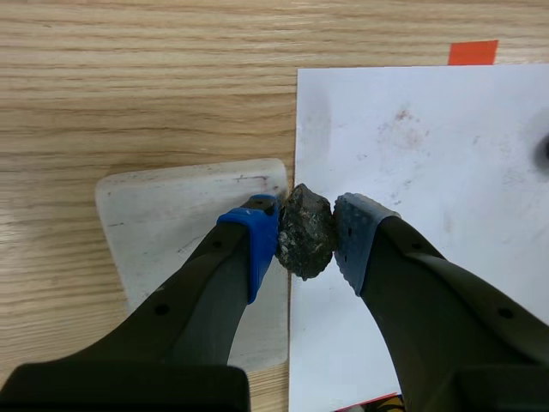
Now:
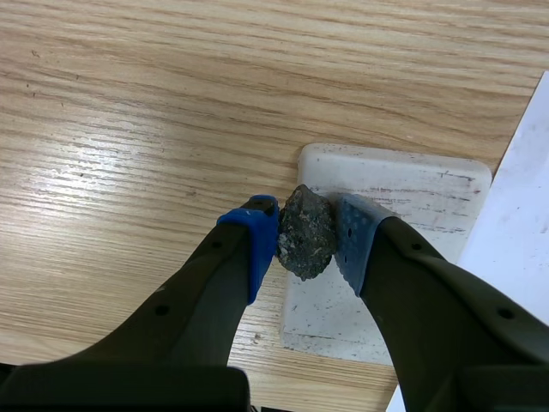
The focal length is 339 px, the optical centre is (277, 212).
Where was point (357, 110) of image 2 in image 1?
[140, 134]
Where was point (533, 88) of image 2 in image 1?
[294, 85]
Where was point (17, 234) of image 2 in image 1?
out of view
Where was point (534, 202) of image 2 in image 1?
[337, 182]
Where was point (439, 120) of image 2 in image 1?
[225, 128]
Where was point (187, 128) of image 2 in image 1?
out of view
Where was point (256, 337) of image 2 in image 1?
hidden
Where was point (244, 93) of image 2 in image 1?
[7, 139]
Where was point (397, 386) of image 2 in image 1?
[291, 382]
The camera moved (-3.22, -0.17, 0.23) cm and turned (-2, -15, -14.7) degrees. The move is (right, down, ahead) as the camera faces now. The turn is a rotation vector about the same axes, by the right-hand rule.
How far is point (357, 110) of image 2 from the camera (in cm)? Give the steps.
Same point in image 1: (140, 134)
Lens distortion: small
With the camera's turn undone = (140, 134) rotated by (2, 15, 14.7) degrees = (258, 107)
Parallax in x = 258 - 357 = -99 px
Pixels from centre = 258 - 277 = -19 px
Depth = (focal length * move right - pixels from centre * move ahead) / parallax = (339 * (-3.22) - (-19) * 0.23) / (-99) = (-1091.58 - (-4.37)) / (-99) = -1087.21 / (-99) = 11.0 cm
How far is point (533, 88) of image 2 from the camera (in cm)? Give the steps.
Same point in image 1: (294, 85)
Lens distortion: small
With the camera's turn undone = (294, 85) rotated by (2, 15, 14.7) degrees = (423, 84)
Parallax in x = 423 - 533 = -110 px
Pixels from centre = 423 - 277 = 146 px
Depth = (focal length * move right - pixels from centre * move ahead) / parallax = (339 * (-3.22) - 146 * 0.23) / (-110) = (-1091.58 - 33.58) / (-110) = -1125.16 / (-110) = 10.2 cm
